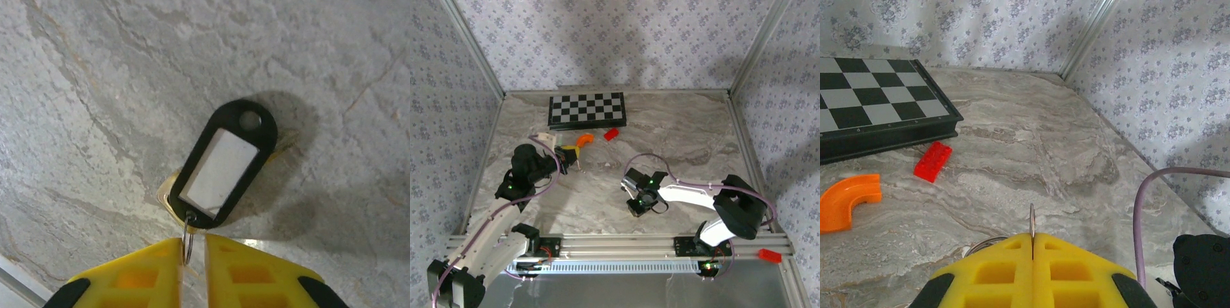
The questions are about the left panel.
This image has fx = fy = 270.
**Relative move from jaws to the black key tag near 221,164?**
Right 0.9 centimeters, up 3.0 centimeters, forward 0.7 centimeters.

